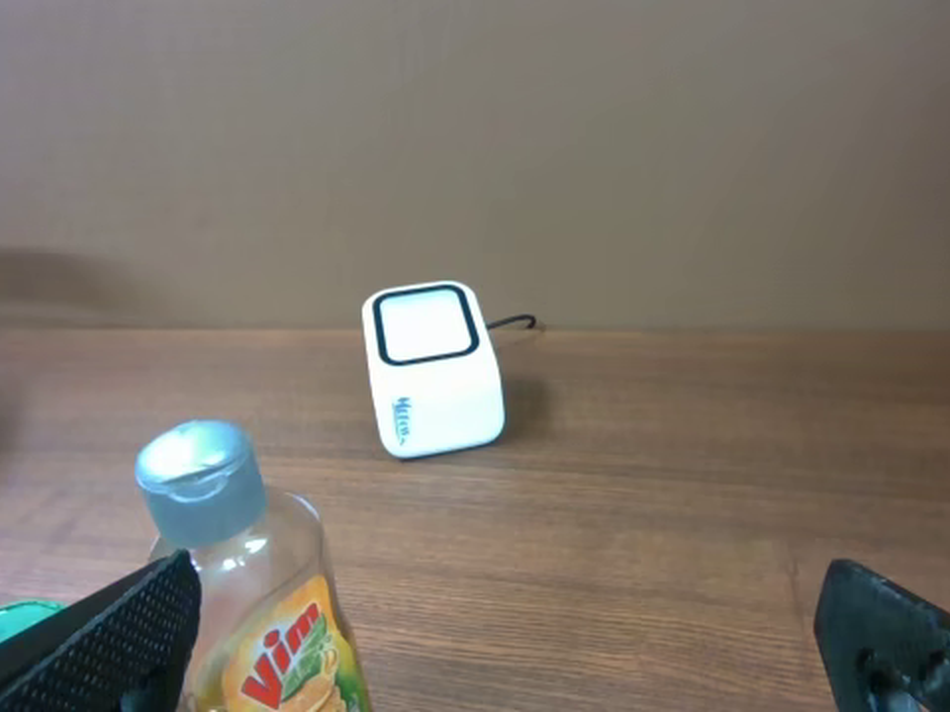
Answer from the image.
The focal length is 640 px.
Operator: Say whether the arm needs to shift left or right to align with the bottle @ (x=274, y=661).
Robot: left
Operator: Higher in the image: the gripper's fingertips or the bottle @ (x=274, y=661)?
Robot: the gripper's fingertips
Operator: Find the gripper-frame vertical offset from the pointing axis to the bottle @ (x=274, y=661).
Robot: 9.1 cm down
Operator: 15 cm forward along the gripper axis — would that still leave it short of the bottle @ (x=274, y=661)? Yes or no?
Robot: no
